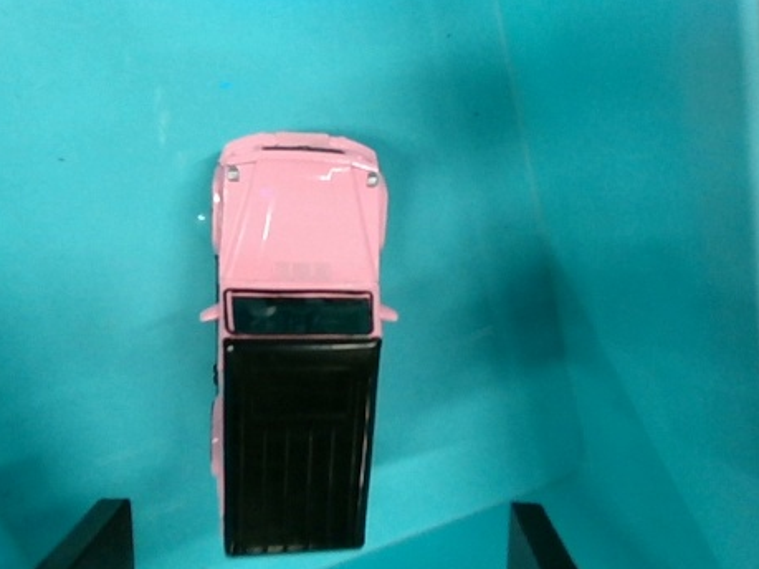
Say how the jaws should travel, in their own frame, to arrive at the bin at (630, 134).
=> 7.6 cm right, 9.7 cm up and 0.6 cm forward
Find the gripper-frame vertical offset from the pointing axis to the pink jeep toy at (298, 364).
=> 3.6 cm up
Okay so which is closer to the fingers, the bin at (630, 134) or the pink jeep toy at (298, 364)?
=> the pink jeep toy
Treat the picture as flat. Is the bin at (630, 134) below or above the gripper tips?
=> above
